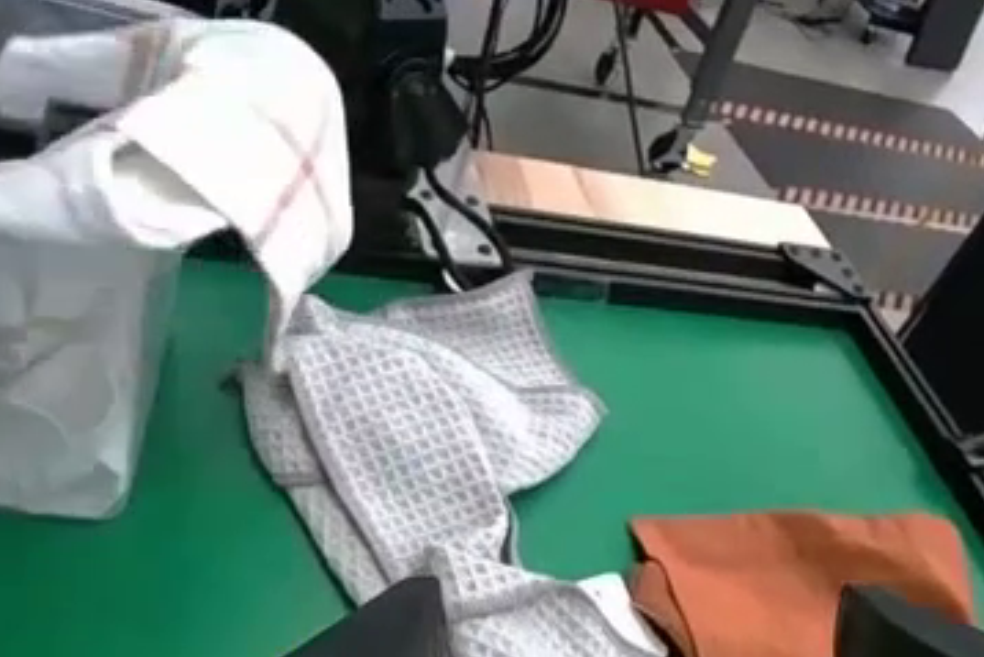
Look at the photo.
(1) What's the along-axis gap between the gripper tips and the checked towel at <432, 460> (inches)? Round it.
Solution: 11
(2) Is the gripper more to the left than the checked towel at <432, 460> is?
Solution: no
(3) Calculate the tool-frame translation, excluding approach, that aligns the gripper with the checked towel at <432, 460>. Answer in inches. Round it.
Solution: 3 to the left and 4 down
